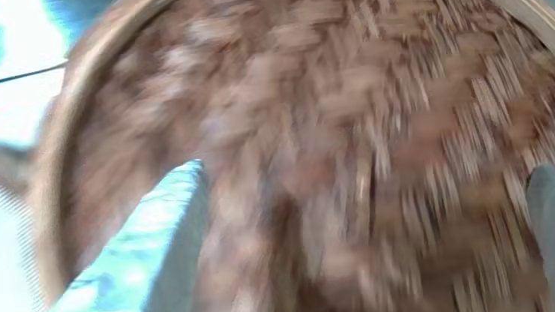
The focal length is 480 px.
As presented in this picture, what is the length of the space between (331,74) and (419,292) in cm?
11.0

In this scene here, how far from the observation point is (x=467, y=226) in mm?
211

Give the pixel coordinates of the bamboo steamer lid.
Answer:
(341,158)

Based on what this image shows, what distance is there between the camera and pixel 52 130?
0.689ft

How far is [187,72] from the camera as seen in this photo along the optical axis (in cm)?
23.2

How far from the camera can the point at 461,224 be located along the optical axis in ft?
0.69

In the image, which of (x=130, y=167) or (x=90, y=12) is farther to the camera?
(x=90, y=12)

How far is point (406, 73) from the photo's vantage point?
236 mm

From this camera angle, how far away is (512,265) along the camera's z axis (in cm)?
20.5

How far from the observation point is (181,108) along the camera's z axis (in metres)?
0.23

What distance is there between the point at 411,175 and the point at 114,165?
132mm

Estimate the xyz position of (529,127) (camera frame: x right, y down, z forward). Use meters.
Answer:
(0.123, -0.014, 0.224)

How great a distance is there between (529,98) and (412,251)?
0.323 ft

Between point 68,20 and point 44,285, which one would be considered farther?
point 68,20

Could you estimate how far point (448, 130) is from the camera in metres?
0.23

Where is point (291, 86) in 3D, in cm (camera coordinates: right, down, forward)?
(0.7, -3.3, 23.2)

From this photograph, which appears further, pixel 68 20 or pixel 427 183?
pixel 68 20

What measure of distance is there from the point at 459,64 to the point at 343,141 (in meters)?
0.07
